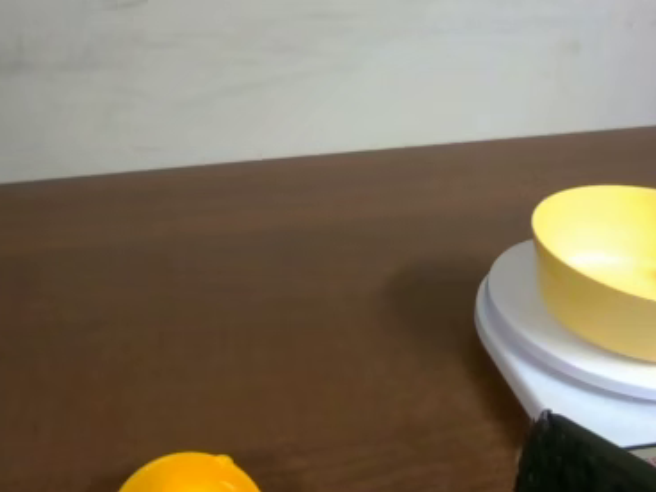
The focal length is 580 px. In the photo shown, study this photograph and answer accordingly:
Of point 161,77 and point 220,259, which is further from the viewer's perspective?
point 161,77

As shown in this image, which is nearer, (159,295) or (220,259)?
(159,295)

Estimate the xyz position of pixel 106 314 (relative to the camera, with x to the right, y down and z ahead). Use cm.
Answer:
(-15.5, 4.8, 39.1)

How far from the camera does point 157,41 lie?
1.759 ft

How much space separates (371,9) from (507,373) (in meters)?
0.384

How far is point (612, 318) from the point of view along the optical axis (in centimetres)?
29.2

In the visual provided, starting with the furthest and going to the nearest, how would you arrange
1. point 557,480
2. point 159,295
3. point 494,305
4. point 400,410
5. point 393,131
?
point 393,131, point 159,295, point 494,305, point 400,410, point 557,480

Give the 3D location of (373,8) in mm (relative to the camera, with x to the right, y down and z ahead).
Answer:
(43, -231, 565)

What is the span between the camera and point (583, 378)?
305mm

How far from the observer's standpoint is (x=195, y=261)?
1.471 ft

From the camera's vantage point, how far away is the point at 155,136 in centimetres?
58.2

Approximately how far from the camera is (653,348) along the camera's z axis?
0.292m

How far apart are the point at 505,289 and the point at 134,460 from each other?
0.761 ft

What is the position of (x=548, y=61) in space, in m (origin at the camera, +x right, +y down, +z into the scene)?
(0.228, -0.194, 0.630)

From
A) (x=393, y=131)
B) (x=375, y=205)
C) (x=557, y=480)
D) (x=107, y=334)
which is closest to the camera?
(x=557, y=480)

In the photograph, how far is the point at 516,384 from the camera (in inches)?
12.71

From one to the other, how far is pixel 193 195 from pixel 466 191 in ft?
0.842

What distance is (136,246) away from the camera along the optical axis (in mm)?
466

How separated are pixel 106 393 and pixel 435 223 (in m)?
0.301

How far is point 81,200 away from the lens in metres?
0.539

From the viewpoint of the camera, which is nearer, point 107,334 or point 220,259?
point 107,334

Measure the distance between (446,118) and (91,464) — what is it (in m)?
0.498

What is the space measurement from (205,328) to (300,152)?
0.294 m
